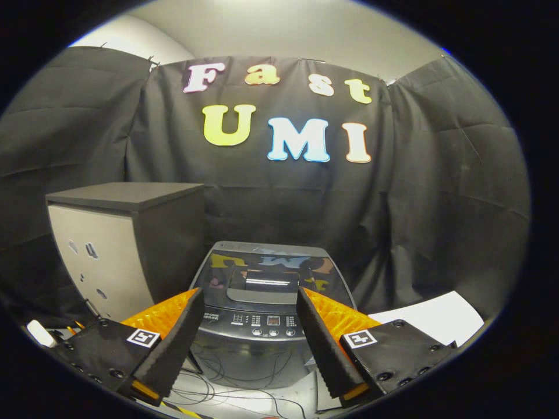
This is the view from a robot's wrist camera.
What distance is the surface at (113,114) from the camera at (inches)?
The surface at (113,114) sits about 25.8in away.
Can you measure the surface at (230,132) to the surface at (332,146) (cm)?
Just about 60.2cm.
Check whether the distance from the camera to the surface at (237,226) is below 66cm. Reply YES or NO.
NO.
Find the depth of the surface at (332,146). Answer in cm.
Estimated at 105.1cm.
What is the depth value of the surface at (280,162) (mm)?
It's 1050mm away.
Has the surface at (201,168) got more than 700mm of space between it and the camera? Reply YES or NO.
YES.
